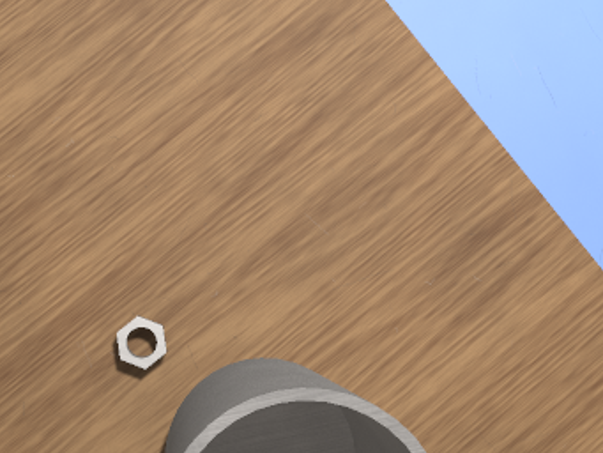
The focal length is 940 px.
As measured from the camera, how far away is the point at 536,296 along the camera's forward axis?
350mm

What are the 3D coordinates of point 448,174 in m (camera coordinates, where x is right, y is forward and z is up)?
(0.053, 0.349, 0.019)

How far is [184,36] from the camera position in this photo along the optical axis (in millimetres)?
340

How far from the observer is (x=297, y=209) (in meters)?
0.341

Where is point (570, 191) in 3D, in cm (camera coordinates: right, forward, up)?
(9.9, 35.5, 1.3)

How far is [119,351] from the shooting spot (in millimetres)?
321

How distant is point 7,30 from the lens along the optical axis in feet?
1.091

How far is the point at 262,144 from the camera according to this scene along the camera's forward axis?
341 millimetres

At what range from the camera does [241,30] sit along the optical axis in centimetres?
34.3

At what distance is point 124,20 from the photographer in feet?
1.109
